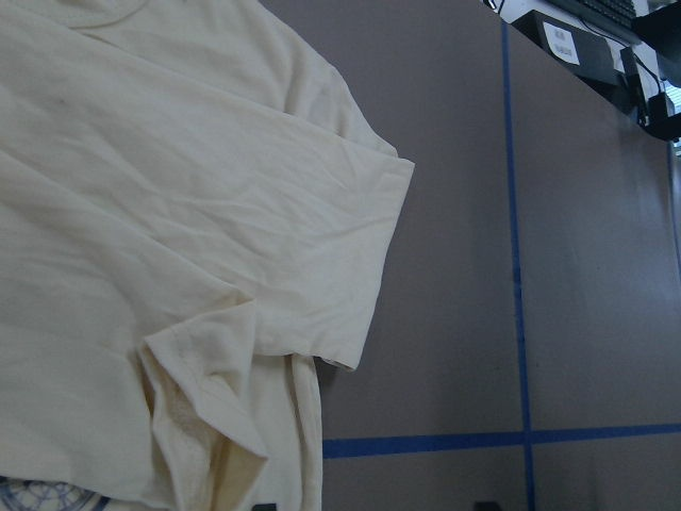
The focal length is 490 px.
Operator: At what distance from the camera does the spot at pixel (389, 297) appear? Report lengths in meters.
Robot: 0.324m
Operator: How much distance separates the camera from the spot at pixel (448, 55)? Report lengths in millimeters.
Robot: 427mm
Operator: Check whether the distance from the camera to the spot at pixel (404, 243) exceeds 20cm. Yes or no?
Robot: yes
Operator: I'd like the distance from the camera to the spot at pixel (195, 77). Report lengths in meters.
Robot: 0.266m
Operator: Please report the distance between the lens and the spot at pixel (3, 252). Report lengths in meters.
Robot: 0.193m
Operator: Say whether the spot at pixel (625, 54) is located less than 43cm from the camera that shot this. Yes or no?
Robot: no
